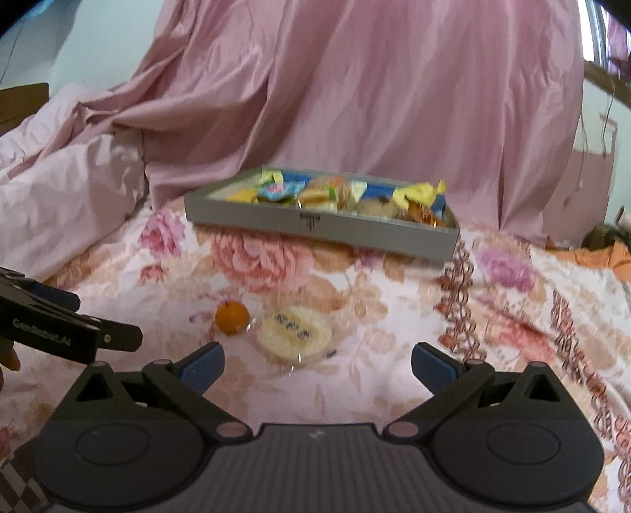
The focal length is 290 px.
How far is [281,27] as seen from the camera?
399mm

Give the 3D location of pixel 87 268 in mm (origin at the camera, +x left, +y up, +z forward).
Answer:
(351, 9, 343)

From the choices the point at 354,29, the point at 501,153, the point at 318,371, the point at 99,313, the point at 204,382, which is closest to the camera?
the point at 204,382

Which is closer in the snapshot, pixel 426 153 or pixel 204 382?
pixel 204 382

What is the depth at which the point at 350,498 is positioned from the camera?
0.037 m

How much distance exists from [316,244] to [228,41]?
53.2 centimetres

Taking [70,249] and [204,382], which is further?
[70,249]

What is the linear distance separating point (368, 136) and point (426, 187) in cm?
16.6

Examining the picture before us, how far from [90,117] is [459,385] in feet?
2.344

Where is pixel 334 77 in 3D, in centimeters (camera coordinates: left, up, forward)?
(-3.5, 43.4, 53.7)

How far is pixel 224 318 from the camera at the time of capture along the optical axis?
0.281 m

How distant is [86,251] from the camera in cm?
33.7

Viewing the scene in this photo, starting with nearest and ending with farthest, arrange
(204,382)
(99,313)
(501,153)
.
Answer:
(204,382) < (99,313) < (501,153)

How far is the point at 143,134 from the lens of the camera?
0.431m

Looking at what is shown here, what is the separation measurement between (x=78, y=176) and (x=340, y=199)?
38.5 cm

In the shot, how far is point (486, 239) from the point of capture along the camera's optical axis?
0.371m

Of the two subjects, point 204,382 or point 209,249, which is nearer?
point 204,382

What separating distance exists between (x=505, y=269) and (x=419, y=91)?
0.392 m

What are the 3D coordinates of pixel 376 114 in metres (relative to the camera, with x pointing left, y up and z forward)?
(-0.119, 0.325, 0.522)

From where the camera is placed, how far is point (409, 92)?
1.562ft

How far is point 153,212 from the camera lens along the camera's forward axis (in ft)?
1.617

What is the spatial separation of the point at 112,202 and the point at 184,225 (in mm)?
155

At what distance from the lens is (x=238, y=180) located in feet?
1.597
